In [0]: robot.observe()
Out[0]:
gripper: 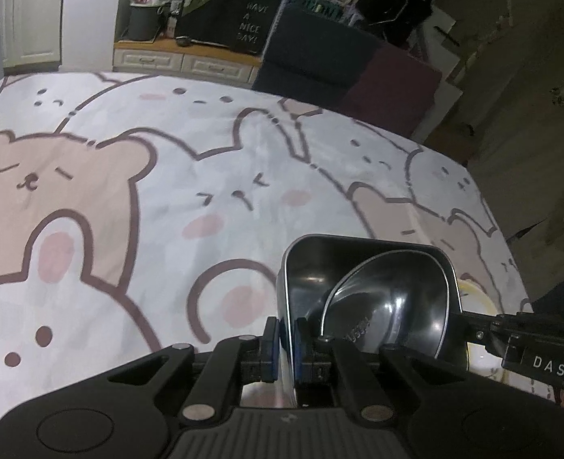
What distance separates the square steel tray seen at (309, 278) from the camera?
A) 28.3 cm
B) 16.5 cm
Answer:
B
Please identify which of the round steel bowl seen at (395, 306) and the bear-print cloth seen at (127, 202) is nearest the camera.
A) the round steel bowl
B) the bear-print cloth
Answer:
A
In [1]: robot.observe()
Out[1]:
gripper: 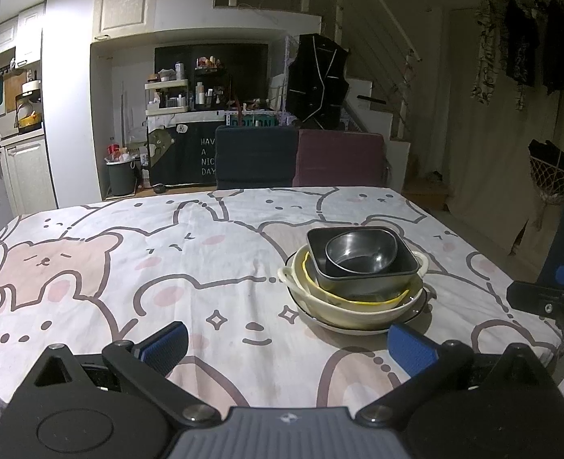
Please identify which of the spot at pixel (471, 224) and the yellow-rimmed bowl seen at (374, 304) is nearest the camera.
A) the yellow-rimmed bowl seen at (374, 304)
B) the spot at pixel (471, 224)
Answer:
A
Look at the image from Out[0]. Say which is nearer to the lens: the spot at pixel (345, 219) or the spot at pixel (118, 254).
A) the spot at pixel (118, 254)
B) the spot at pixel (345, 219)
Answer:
A
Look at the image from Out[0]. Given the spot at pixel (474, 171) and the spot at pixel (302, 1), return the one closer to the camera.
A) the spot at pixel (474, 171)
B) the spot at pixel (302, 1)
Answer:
B
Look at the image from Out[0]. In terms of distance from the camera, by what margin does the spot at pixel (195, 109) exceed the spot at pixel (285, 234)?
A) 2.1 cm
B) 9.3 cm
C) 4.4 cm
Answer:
B
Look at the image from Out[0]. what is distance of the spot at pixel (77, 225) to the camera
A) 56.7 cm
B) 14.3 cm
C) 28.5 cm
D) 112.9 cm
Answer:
C
